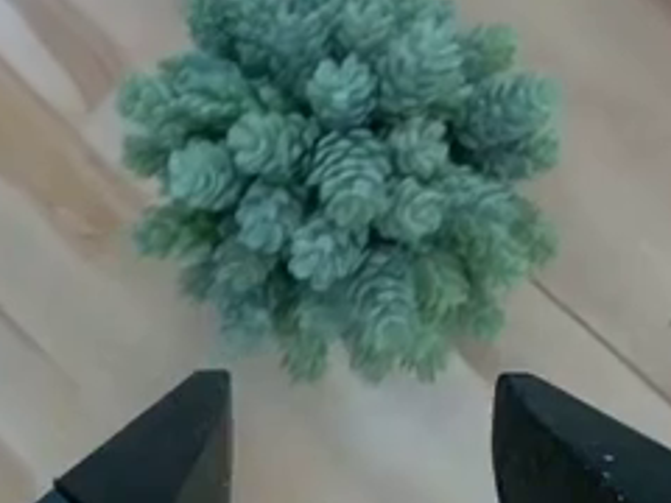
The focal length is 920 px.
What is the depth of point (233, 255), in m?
0.280
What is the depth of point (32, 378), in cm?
43.0
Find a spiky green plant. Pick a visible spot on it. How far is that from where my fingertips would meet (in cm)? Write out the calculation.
Where the fingertips would meet: pixel (389, 426), depth ≈ 10.9 cm
Spiky green plant: pixel (339, 135), depth ≈ 27.2 cm
Ahead = object depth - fingertip depth = 27.2 - 10.9 = 16.3 cm
Right of the fingertips ≈ 0.1 cm
Down from the fingertips ≈ -5.9 cm
Straight-line distance = sqrt(ahead^2 + right^2 + down^2) = sqrt(16.3^2 + 0.1^2 + (-5.9)^2) = 17.3 cm
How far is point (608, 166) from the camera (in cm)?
37.9
